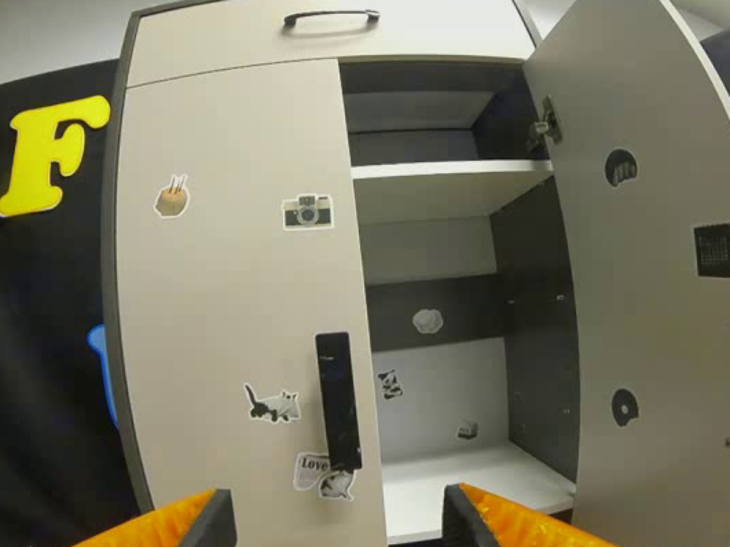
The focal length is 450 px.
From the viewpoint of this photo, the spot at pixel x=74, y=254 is 74.3 centimetres away.
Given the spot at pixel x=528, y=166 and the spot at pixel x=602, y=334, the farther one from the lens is the spot at pixel x=528, y=166.
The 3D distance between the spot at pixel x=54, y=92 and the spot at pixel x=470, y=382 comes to 116.8 centimetres.
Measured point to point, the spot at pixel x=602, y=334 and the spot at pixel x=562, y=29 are 34.3 centimetres apart.
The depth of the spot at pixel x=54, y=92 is 78.2 centimetres.
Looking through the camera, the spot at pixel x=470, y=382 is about 71.1 centimetres away.
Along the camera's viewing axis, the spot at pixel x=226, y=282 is 40.3 centimetres out.
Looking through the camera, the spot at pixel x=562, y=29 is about 34.0 centimetres away.
